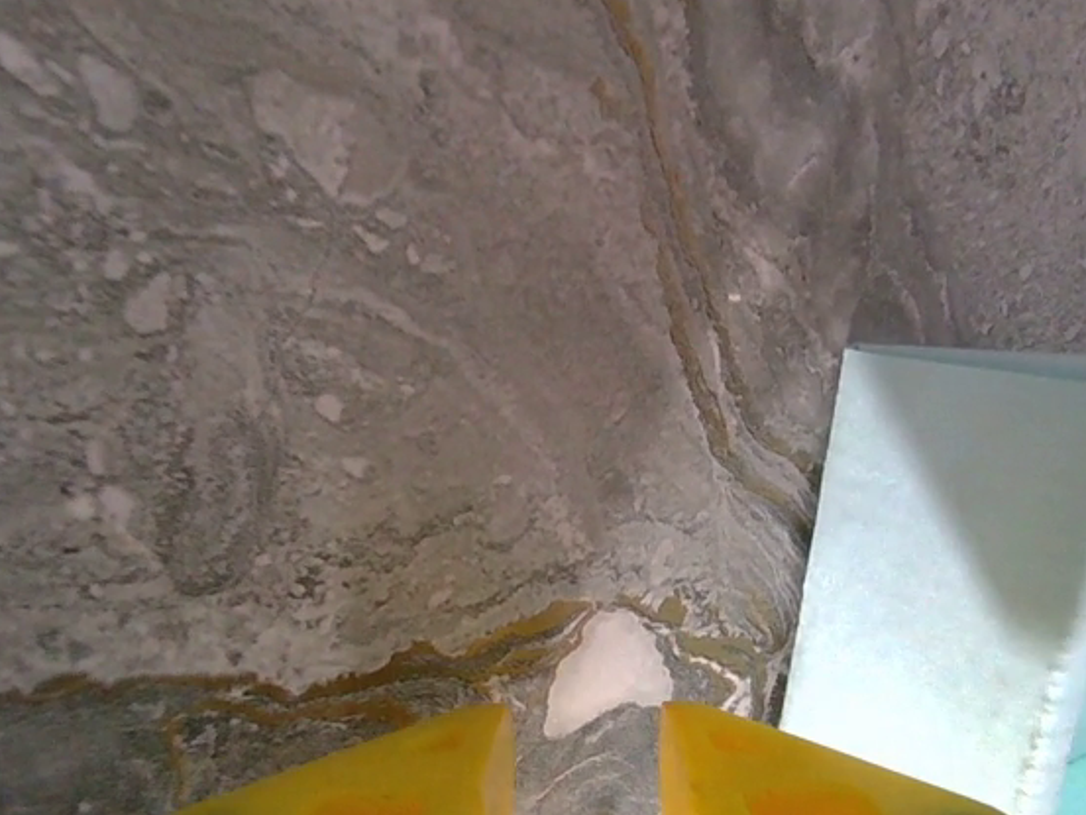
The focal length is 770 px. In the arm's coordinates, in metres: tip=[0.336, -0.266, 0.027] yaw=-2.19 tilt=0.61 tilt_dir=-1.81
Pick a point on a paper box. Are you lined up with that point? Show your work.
Paper box: at (992, 635)
Going straight down, the gripper lands at: (540, 709)
Gap right in the image: about 0.040 m
Gap up in the image: about 0.014 m
Image right, in the arm's axes = (cos(yaw), sin(yaw)) = (cos(-2.19), sin(-2.19)) = (-0.580, -0.814)
Image up, in the arm's axes = (-sin(yaw), cos(yaw)) = (0.814, -0.580)
Move = gap right * image right + gap up * image up = 0.040 * (-0.580, -0.814) + 0.014 * (0.814, -0.580) = (-0.012, -0.041) m
Target = tip + move = (0.336, -0.266) + (-0.012, -0.041) = (0.324, -0.307) m
Length of the move = sqrt((-0.012)^2 + (-0.041)^2) = 0.043 m
Lined up (within 0.02 m)? 0.043 >= 0.02, so no
